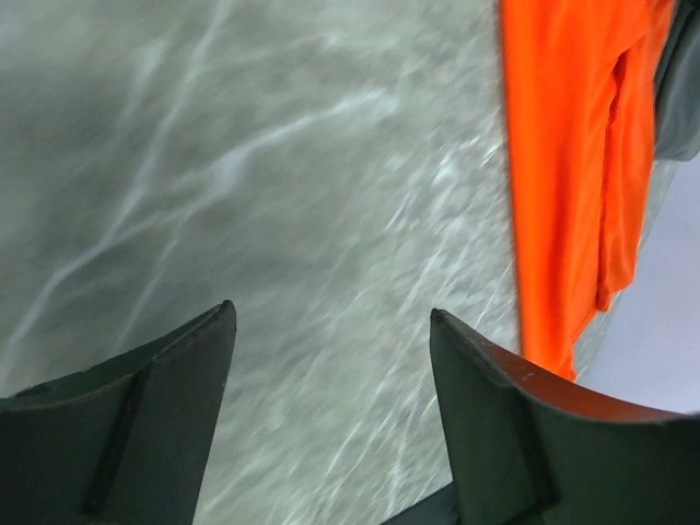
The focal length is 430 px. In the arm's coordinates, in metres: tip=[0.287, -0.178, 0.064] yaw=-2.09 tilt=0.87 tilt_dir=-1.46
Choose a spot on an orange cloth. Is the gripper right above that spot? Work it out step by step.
Orange cloth: pixel (580, 59)
Going straight down, the gripper lands at: (252, 270)
Gap right in the image ≈ 0.228 m
Gap up in the image ≈ 0.089 m
Image right, in the arm's axes = (cos(yaw), sin(yaw)) = (cos(-2.09), sin(-2.09)) = (-0.496, -0.868)
Image up, in the arm's axes = (-sin(yaw), cos(yaw)) = (0.868, -0.496)
Move = gap right × image right + gap up × image up = 0.228 × (-0.496, -0.868) + 0.089 × (0.868, -0.496) = (-0.036, -0.242) m
Target = tip + move = (0.287, -0.178) + (-0.036, -0.242) = (0.251, -0.420) m
Length of the move = √((-0.036)² + (-0.242)²) = 0.245 m
Lined up (within 0.02 m)? 0.245 ≥ 0.02, so no
